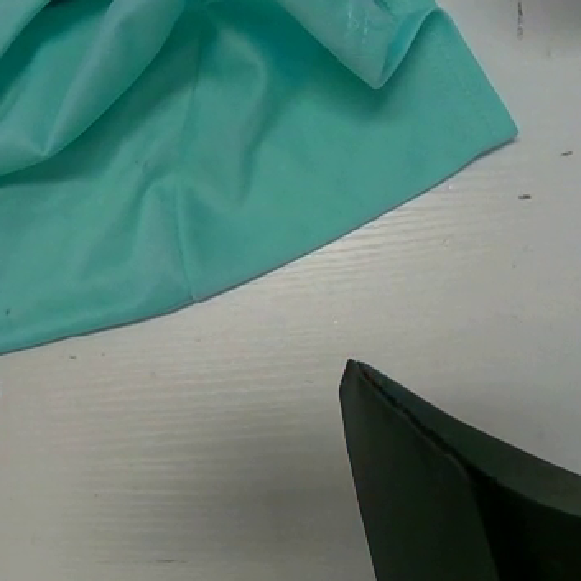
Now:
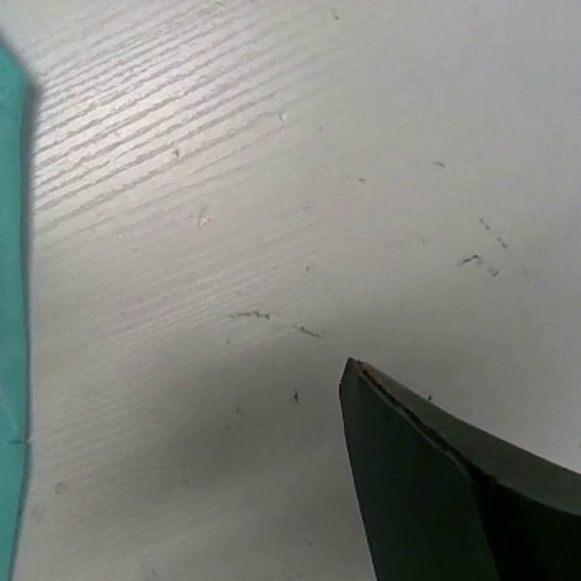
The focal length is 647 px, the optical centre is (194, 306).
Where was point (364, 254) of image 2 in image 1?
out of view
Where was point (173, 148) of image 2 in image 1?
hidden
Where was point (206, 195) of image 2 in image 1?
hidden
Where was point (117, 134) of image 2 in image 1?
hidden
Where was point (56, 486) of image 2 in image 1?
out of view
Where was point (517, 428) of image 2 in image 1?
out of view
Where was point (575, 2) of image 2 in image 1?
out of view
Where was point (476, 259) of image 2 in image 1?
out of view
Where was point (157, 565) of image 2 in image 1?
out of view
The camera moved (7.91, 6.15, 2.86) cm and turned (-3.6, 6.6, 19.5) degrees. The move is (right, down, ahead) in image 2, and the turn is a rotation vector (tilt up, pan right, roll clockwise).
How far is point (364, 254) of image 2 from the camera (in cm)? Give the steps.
Same point in image 1: out of view, so can't triangulate
Estimated depth ≈ 24.0 cm
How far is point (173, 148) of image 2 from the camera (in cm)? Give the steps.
Same point in image 1: hidden, so can't triangulate
Estimated depth ≈ 23.9 cm
